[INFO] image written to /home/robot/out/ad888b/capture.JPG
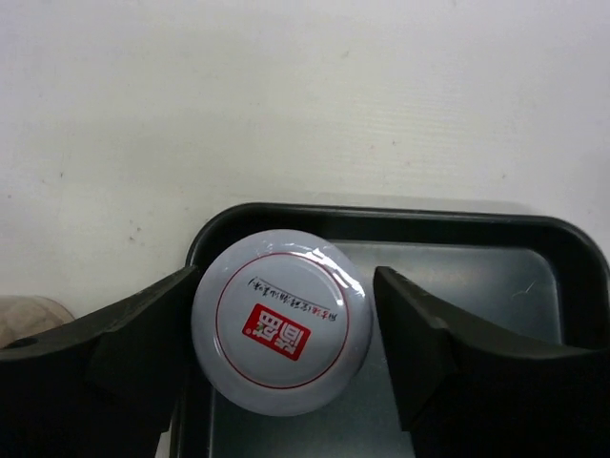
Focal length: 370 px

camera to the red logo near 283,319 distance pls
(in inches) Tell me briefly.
Approximately 4.9 inches.
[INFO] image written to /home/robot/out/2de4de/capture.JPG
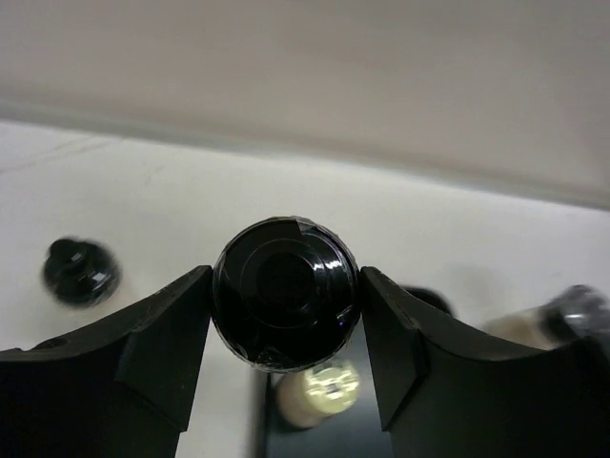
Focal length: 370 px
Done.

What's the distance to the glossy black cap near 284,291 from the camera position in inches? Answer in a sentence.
Its depth is about 5.1 inches.
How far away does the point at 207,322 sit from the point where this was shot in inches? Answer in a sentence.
The depth is 5.6 inches.
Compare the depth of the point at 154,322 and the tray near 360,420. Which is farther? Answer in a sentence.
The tray near 360,420 is the farther one.
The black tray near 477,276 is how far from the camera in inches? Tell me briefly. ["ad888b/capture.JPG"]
Looks like 9.1 inches.
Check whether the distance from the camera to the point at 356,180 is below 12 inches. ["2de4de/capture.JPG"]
No
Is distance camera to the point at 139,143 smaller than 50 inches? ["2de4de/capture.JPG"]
Yes
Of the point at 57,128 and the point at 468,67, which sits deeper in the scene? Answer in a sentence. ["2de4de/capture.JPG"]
The point at 57,128 is further.
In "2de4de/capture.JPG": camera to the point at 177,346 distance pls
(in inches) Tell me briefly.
Roughly 4.3 inches from the viewpoint.
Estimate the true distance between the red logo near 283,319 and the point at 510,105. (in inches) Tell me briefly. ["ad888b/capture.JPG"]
Around 9.2 inches.
